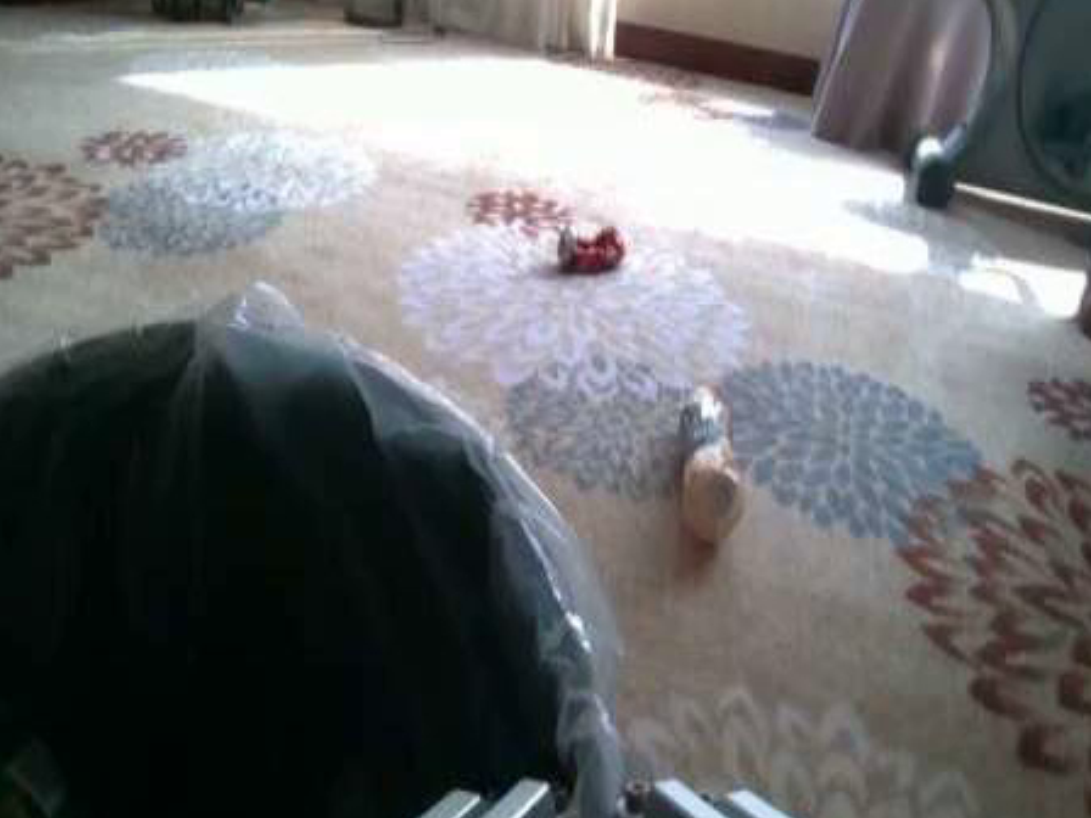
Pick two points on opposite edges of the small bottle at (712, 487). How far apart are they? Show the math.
Actual size ≈ 18.0 cm
Edge pixels: (709, 387), (714, 543)
Size in the image = √((714 - 709)² + (543 - 387)²) = 156 px
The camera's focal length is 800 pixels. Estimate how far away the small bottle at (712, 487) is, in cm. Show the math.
Distance from the camera = focal length · actual size / size in the image = 800 · 18.0 / 156 = 92.3 cm
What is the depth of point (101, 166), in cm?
150.8
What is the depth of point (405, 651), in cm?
20.3
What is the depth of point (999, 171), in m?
1.931
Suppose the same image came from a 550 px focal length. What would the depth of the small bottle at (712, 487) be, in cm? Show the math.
Distance from the camera = focal length · actual size / size in the image = 550 · 18.0 / 156 = 63.5 cm
